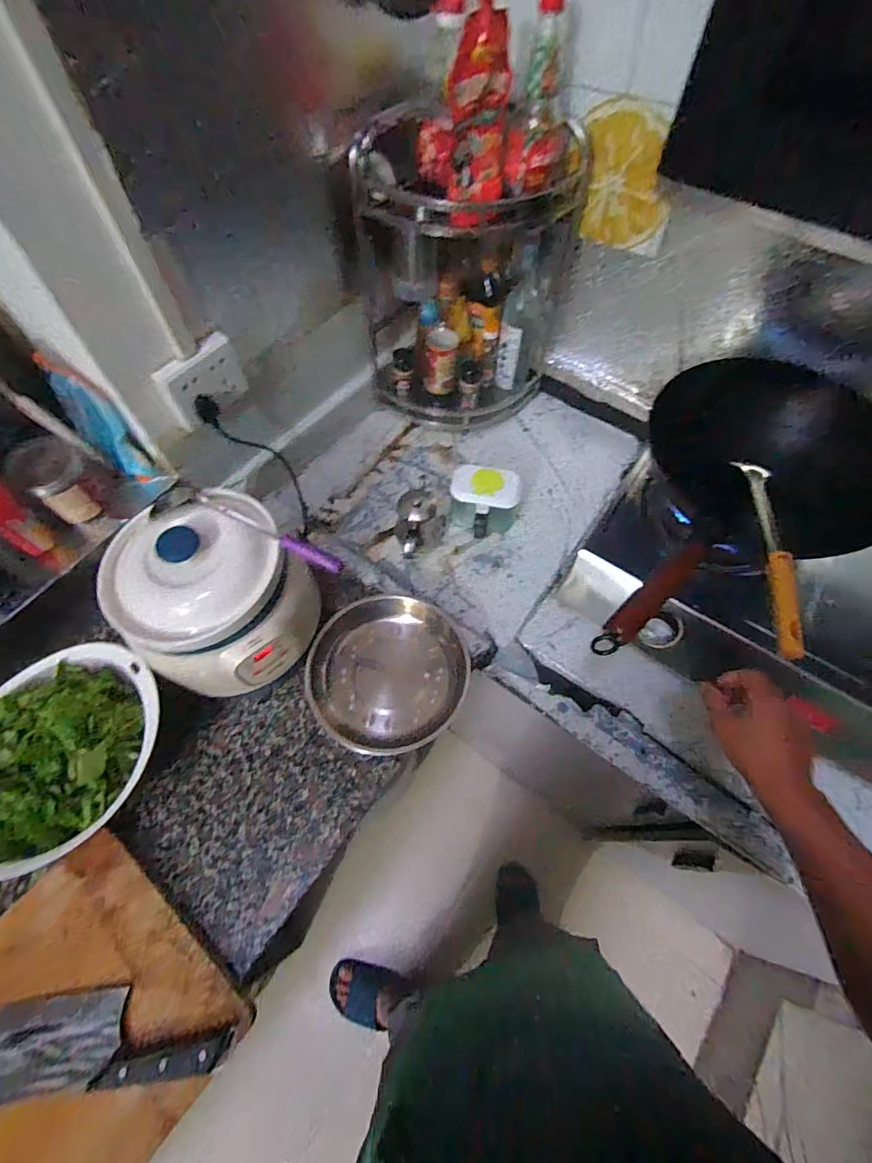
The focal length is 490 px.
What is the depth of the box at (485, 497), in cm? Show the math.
Edge pixels: (478, 465), (478, 539)
Physical size ≈ 12.6 cm
Apparent size = 539 − 465 = 74 px
Distance from the camera = focal length × physical size ÷ apparent size = 490 × 12.6 ÷ 74 = 83.4 cm
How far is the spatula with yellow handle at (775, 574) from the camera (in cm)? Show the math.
Edge pixels: (752, 465), (799, 661)
Physical size ≈ 22.8 cm
Apparent size = √((799 − 752)² + (661 − 465)²) = 202 px
Distance from the camera = focal length × physical size ÷ apparent size = 490 × 22.8 ÷ 202 = 55.3 cm
